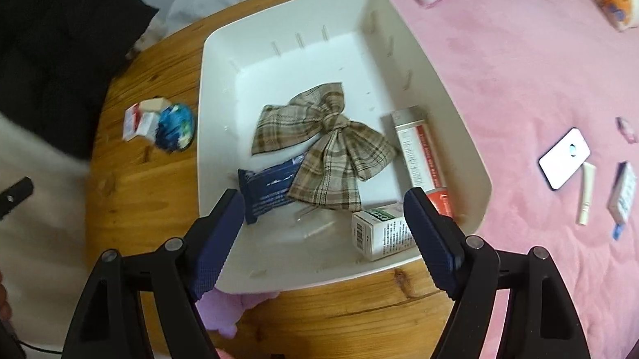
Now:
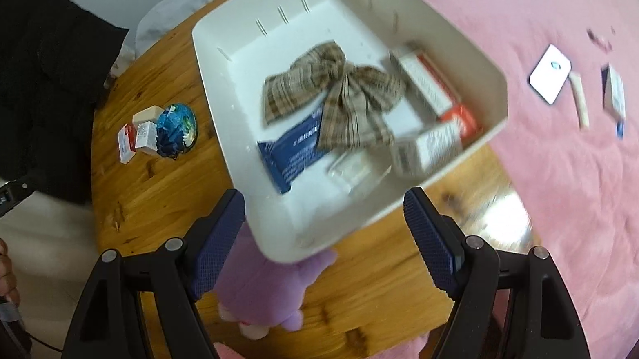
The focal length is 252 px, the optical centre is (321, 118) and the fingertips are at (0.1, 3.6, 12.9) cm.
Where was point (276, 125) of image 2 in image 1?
[260, 157]
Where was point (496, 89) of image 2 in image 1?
[479, 187]
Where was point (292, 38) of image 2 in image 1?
[303, 68]
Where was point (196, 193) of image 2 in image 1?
[179, 192]
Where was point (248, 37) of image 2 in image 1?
[262, 55]
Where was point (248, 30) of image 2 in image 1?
[263, 48]
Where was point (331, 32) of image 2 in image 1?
[343, 71]
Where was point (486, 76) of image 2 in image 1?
[473, 170]
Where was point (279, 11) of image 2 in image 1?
[297, 36]
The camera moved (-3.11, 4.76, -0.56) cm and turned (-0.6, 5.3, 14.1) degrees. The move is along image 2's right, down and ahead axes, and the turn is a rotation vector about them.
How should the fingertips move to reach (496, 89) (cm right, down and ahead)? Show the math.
Match in image 1: (479, 187)
Lens distortion: too large to triangulate
Estimated depth ≈ 18.4 cm
Right of the camera ≈ 15.6 cm
Down from the camera ≈ -2.6 cm
From the fingertips = (right, down, depth) - fingertips = (15.6, -2.6, 18.4) - (0.1, 3.6, 12.9) = (15.5, -6.2, 5.5) cm
Would closing now pinch that exact spot? no
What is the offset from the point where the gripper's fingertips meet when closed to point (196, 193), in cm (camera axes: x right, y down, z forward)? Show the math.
Match in image 1: (179, 192)
Lens distortion: too large to triangulate
Estimated depth ≈ 28.4 cm
Right of the camera ≈ -15.9 cm
Down from the camera ≈ 9.6 cm
From the fingertips = (right, down, depth) - fingertips = (-15.9, 9.6, 28.4) - (0.1, 3.6, 12.9) = (-16.0, 6.0, 15.5) cm
Would closing now pinch that exact spot? no
